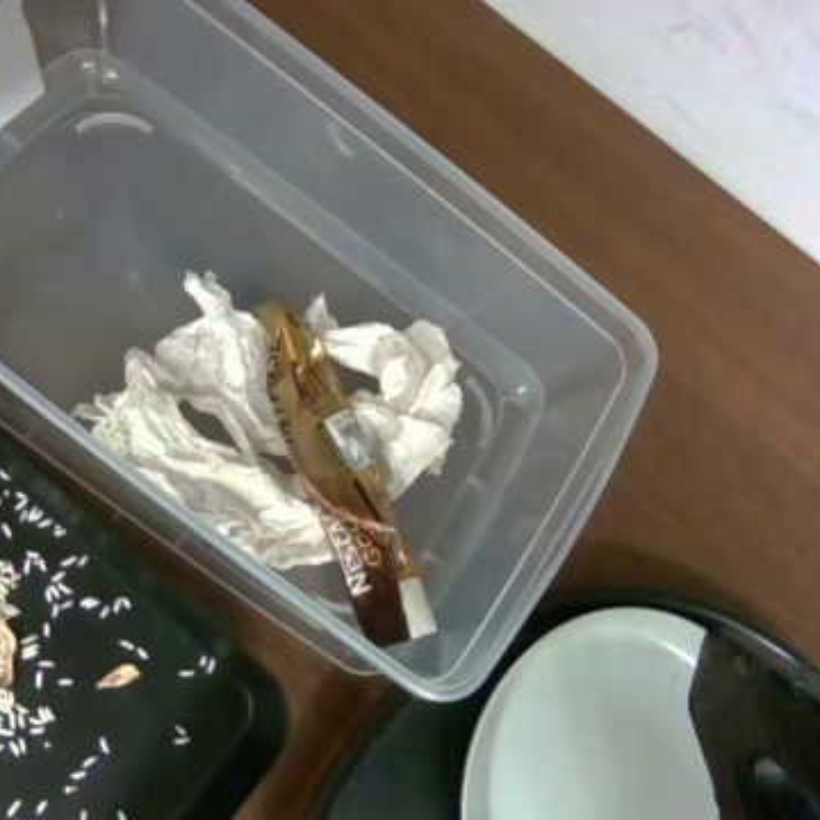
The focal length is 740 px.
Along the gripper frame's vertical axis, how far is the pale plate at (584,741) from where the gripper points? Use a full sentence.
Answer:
The up/down offset of the pale plate at (584,741) from the tool axis, in the gripper's own frame, is 23.8 centimetres down.
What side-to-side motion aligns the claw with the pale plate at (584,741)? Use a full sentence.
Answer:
Centering the tool tip on the pale plate at (584,741) calls for a sideways translation of 12.2 centimetres right.
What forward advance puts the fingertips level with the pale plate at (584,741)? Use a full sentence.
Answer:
Only counting the approach direction, the pale plate at (584,741) is forward of the fingertip plane by 18.8 centimetres.
